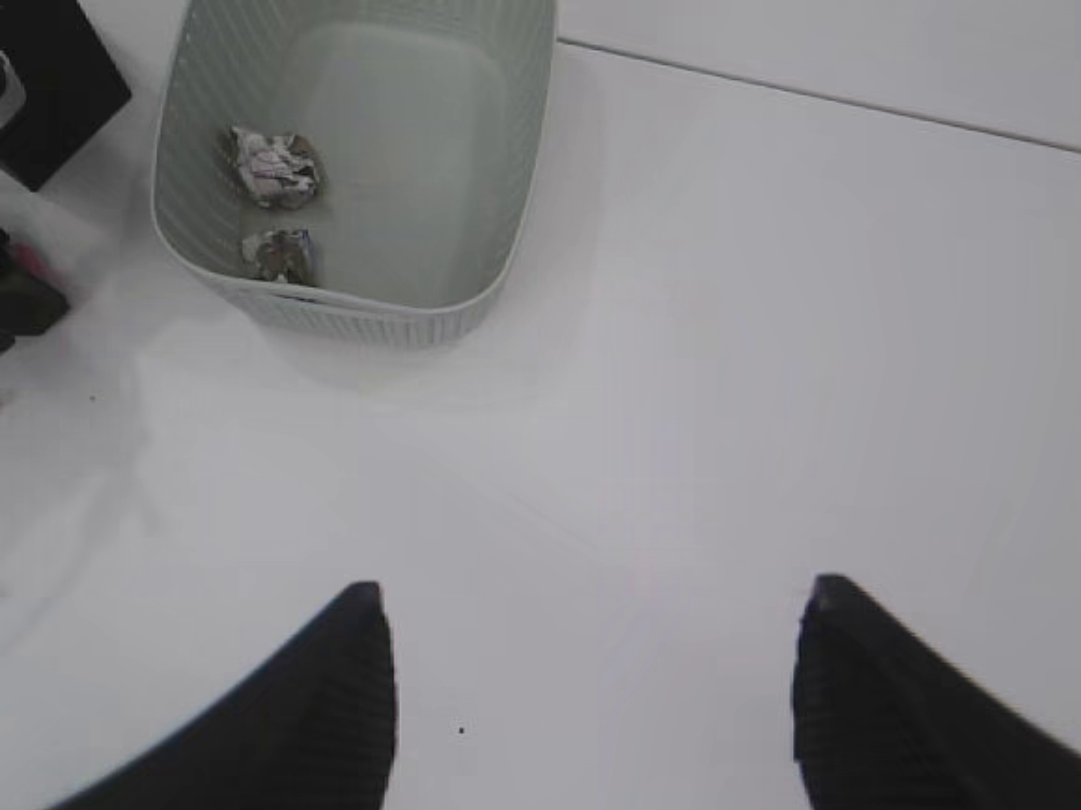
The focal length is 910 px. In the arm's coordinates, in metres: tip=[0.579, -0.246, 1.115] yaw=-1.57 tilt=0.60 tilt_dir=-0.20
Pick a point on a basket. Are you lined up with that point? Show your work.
Basket: at (417, 97)
Going straight down, the gripper lands at: (487, 574)
Offset right in the picture ~ -0.040 m
Offset up in the picture ~ 0.255 m
Picture right, in the arm's axes = (cos(yaw), sin(yaw)) = (cos(-1.57), sin(-1.57)) = (0.001, -1.000)
Picture up, in the arm's axes = (-sin(yaw), cos(yaw)) = (1.000, 0.001)
Move = offset right * picture right + offset up * picture up = -0.040 * (0.001, -1.000) + 0.255 * (1.000, 0.001) = (0.255, 0.040) m
Target = tip + move = (0.579, -0.246) + (0.255, 0.040) = (0.834, -0.206) m
Distance to move = sqrt(0.255**2 + 0.040**2) = 0.258 m
Lined up (within 0.02 m)? 0.258 >= 0.02, so no
